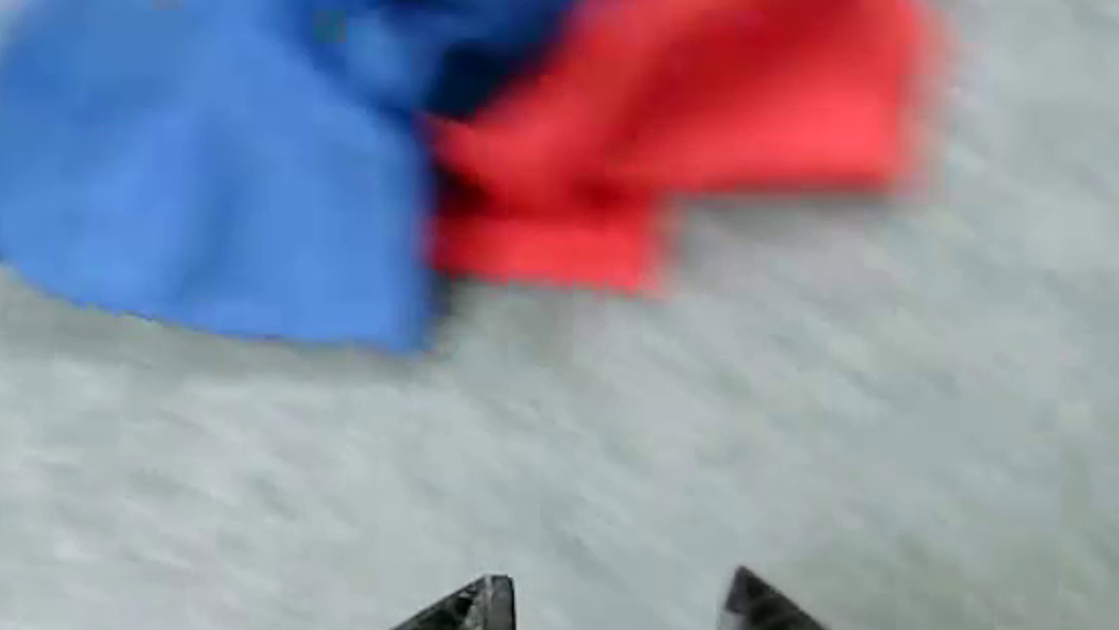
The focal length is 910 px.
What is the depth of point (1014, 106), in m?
0.242
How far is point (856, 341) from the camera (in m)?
0.237
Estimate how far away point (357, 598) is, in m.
0.244
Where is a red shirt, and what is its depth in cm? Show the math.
Position in the image: (737, 98)
Opposite edges: (432, 134), (925, 134)
Size in the image = 925 - 432 = 493 px
Actual size ≈ 13.0 cm
Distance from the camera = focal length · actual size / size in the image = 910 · 13.0 / 493 = 24.0 cm
